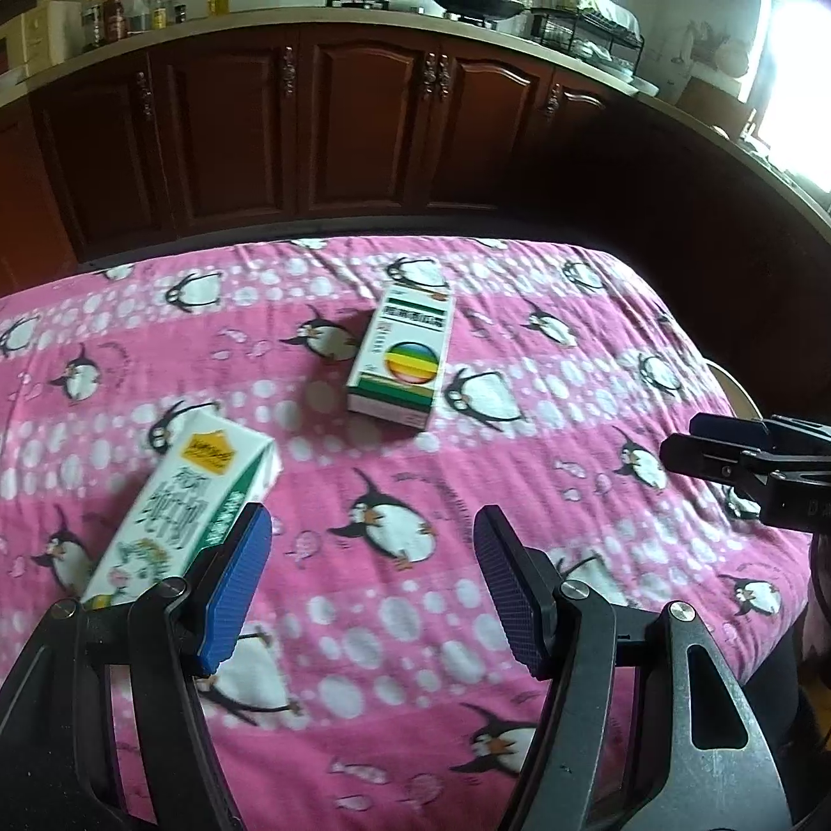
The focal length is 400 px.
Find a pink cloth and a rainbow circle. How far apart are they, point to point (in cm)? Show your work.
Pink cloth: pixel (504, 447), depth ≈ 24.1 cm
Rainbow circle: pixel (403, 358), depth ≈ 23.5 cm
Gap across the image ≈ 8.5 cm
Depth gap = 24.1 − 23.5 = 0.6 cm
Straight-line distance = √(gap across the image² + depth gap²) = √(8.5² + 0.6²) = 8.5 cm
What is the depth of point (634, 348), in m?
0.308
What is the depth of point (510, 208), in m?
1.283
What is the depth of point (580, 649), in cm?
5.6
